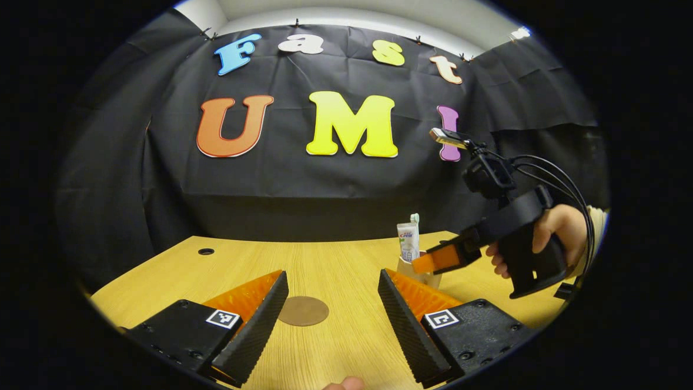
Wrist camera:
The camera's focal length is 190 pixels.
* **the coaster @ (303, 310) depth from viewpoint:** 23.9 cm
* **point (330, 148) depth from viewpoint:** 61.9 cm
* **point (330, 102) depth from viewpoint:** 60.6 cm
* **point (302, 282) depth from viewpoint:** 33.6 cm
